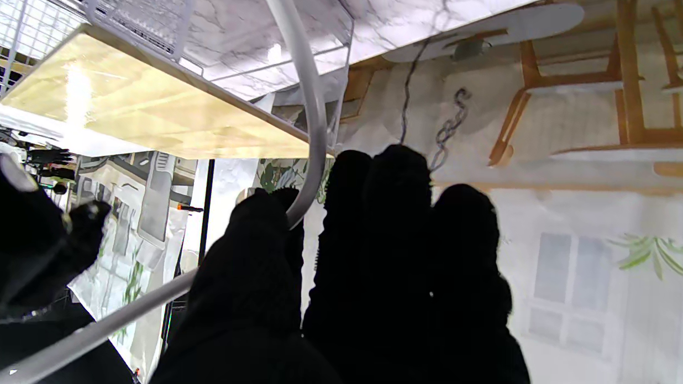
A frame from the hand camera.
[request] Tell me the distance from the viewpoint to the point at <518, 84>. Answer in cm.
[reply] 55.8 centimetres
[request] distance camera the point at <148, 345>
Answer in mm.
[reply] 1344 millimetres
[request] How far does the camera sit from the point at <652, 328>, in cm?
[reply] 34.9 centimetres
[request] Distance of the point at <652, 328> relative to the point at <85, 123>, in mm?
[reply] 738 millimetres
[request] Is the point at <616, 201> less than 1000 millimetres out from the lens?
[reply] yep
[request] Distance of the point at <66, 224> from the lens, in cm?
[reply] 12.1 centimetres
